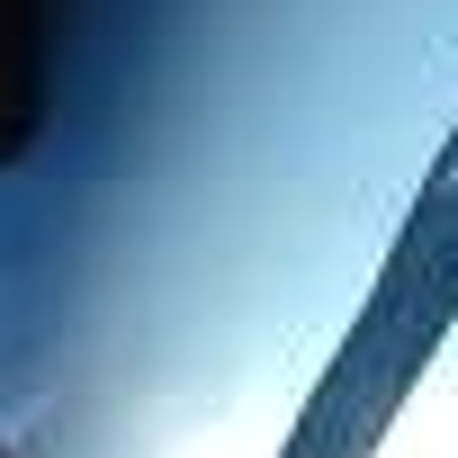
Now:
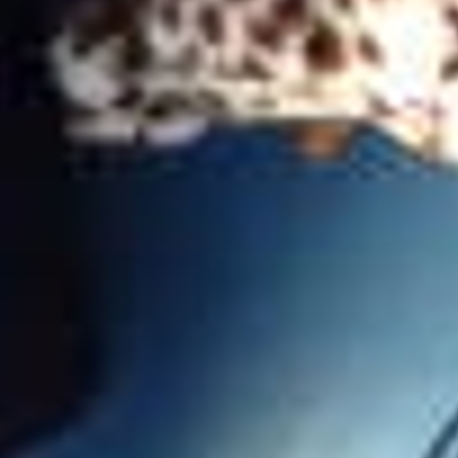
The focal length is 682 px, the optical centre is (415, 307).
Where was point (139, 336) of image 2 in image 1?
[79, 54]
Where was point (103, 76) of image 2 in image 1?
out of view
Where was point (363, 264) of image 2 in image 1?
out of view
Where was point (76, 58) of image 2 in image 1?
out of view
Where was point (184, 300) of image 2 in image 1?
out of view
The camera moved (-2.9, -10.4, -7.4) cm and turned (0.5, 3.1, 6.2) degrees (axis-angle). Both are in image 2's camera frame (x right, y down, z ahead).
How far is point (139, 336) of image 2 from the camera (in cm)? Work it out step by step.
Match in image 1: (79, 54)
Lens distortion: too large to triangulate
Depth: about 33.2 cm
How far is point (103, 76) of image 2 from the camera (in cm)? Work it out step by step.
Match in image 1: out of view, so can't triangulate
Depth: about 18.2 cm
